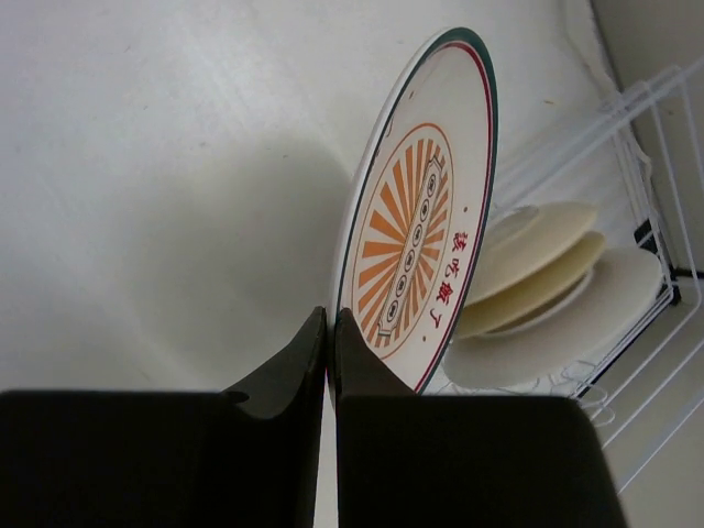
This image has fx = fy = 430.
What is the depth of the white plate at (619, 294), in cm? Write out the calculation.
True span ≈ 15.7 cm
Edge pixels: (461, 385), (660, 267)
Apparent span = √((660 − 461)² + (385 − 267)²) = 231 px
Depth = focal length × true span / apparent span = 430 × 15.7 / 231 = 29.2 cm
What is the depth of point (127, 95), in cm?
29.5
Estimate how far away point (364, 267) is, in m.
0.172
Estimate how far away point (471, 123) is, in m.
0.221
